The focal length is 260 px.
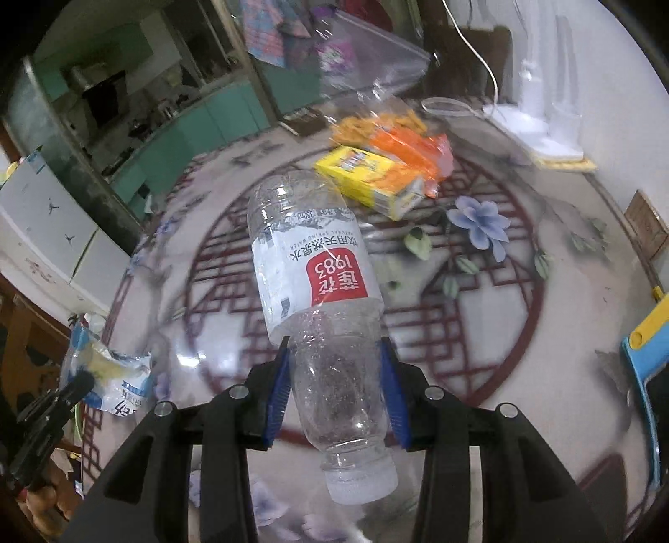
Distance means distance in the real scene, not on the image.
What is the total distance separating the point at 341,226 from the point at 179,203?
0.506m

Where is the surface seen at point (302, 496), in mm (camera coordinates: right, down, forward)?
(-25, 167, 147)

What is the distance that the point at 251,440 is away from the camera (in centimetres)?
6.1

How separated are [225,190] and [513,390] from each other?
50.2 centimetres

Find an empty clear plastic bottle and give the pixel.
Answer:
(313, 271)

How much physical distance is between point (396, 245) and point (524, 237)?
14.5 cm

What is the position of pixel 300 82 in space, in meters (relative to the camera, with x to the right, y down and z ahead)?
(-0.148, -0.835, 0.828)

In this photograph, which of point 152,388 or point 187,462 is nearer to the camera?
point 187,462

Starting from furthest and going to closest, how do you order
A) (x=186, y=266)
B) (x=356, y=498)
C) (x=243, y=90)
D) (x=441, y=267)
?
(x=243, y=90) > (x=186, y=266) > (x=441, y=267) > (x=356, y=498)

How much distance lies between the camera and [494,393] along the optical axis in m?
0.155

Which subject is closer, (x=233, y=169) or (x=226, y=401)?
(x=226, y=401)

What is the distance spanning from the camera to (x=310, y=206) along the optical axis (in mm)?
121

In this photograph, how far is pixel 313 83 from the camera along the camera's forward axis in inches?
33.06

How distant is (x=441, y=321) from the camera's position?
0.199 m

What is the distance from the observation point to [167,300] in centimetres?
30.4

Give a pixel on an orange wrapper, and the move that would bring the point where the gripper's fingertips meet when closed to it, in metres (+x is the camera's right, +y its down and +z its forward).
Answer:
(414, 146), offset (0.093, -0.199, 0.138)

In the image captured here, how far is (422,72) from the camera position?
31.8 cm

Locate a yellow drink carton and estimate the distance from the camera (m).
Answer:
(368,179), 0.260 m

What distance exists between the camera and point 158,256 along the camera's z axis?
0.374 m

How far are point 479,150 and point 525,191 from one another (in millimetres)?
109
